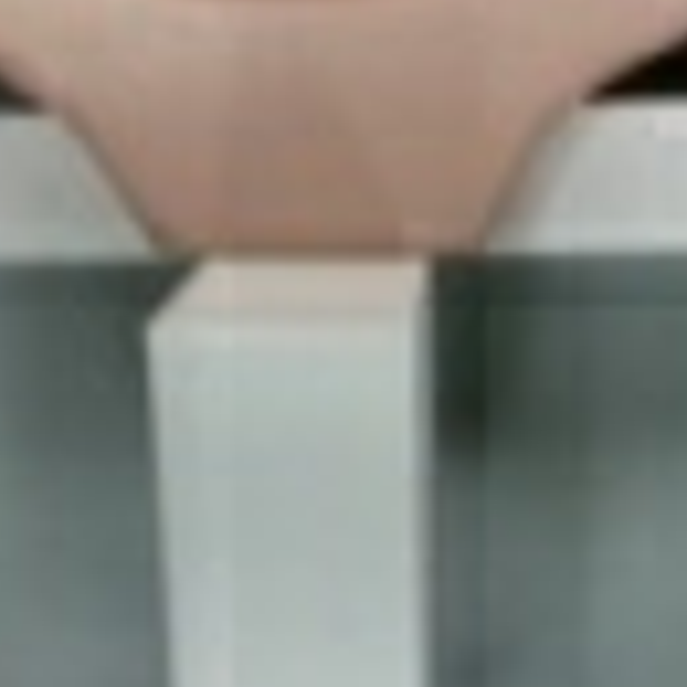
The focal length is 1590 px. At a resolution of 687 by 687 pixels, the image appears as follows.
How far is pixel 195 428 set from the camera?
0.390ft

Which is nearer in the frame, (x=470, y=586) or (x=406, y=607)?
(x=406, y=607)

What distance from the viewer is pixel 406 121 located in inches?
5.32

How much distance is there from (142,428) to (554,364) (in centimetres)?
5.1

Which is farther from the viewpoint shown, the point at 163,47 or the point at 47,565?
the point at 47,565

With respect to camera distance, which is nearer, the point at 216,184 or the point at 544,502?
the point at 216,184

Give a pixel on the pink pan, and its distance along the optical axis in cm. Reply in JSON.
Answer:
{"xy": [343, 36], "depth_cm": 13.4}

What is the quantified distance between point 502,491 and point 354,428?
0.085 m

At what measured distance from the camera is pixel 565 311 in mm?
195

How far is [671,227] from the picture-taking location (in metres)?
0.154

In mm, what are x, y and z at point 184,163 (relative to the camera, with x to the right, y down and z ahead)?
(-13, -15, 138)

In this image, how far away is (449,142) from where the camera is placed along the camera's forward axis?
13.5cm

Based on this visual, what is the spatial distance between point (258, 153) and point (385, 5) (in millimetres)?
16

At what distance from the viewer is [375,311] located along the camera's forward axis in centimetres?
12.1

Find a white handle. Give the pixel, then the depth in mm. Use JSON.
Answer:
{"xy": [301, 650], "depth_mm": 122}

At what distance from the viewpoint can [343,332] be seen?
116 millimetres

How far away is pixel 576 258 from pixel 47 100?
76 mm

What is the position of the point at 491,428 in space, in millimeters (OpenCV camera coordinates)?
(18, 10, 198)

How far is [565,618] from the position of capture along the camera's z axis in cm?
20.2
